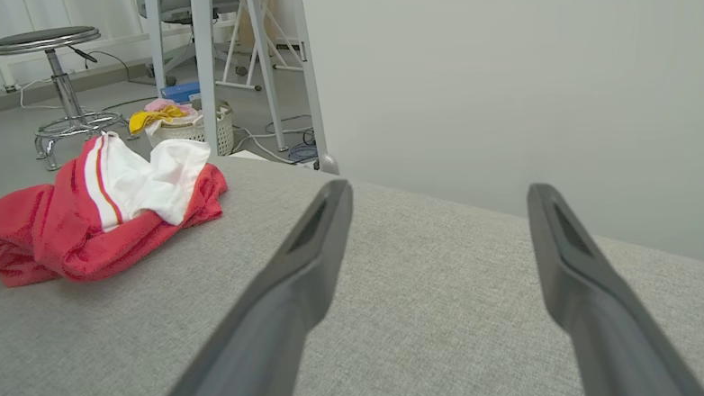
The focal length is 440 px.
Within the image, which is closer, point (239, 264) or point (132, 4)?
point (239, 264)

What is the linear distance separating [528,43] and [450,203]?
0.242 metres

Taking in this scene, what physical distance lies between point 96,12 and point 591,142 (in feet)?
10.210

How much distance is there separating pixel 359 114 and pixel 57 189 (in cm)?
46.9

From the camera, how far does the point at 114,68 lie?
2.913 m

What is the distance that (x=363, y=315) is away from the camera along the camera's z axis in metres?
0.282

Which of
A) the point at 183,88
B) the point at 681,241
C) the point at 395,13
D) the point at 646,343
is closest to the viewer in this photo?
the point at 646,343

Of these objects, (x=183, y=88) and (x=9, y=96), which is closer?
(x=183, y=88)

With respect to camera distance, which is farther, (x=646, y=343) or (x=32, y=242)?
(x=32, y=242)

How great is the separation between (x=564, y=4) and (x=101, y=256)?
499 mm

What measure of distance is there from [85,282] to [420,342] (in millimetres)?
261

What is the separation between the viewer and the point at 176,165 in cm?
43.9

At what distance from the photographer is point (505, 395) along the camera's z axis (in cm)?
21.7

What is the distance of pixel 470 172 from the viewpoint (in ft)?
2.134

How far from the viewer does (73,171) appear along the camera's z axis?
425mm

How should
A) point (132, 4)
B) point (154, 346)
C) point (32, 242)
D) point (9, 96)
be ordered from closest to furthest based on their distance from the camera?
1. point (154, 346)
2. point (32, 242)
3. point (9, 96)
4. point (132, 4)

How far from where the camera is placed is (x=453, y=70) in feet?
1.940

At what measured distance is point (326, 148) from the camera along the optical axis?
853 millimetres

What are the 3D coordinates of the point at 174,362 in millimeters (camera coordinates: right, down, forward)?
(-99, 92, 277)

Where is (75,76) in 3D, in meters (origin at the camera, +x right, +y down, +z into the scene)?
(-1.596, -0.712, 2.760)

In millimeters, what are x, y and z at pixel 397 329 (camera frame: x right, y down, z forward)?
(28, 77, 266)

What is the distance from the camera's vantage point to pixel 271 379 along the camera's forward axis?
7.2 centimetres

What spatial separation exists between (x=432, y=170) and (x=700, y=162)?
36.9 cm
